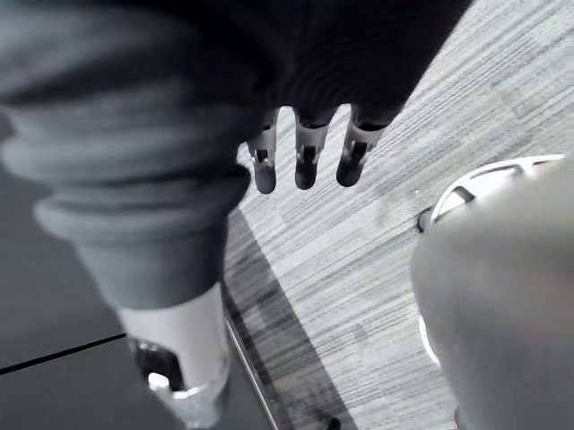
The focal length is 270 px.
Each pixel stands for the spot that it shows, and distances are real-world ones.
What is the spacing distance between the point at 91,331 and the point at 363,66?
362mm

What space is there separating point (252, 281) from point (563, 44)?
2.313 ft

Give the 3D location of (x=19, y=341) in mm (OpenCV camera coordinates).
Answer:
(-241, 107, 244)

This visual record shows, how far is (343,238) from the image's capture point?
1.855ft

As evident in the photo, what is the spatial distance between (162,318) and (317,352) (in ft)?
1.96

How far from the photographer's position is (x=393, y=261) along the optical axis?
1.723ft

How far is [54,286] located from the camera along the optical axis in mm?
294

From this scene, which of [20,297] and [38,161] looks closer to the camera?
[38,161]

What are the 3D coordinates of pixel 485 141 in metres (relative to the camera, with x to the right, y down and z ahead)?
(0.344, -0.143, 0.453)

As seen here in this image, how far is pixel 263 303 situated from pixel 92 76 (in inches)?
25.28

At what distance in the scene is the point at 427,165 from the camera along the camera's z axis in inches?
19.57

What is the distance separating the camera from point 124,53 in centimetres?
3.9

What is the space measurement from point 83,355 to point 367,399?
51.5 cm

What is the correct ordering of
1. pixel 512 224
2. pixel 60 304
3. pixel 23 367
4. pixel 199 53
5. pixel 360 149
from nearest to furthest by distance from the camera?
1. pixel 199 53
2. pixel 360 149
3. pixel 512 224
4. pixel 23 367
5. pixel 60 304

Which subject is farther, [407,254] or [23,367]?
[407,254]

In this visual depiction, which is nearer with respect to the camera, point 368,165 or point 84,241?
point 84,241

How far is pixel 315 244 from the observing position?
591 millimetres

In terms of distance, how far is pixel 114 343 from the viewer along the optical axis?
1.020ft

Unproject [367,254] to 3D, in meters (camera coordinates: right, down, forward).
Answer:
(0.175, 0.058, 0.546)

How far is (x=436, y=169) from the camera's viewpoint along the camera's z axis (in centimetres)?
49.0

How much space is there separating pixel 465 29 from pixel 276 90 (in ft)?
1.95

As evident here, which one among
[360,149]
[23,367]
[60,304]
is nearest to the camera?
[360,149]

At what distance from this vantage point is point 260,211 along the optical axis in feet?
2.13
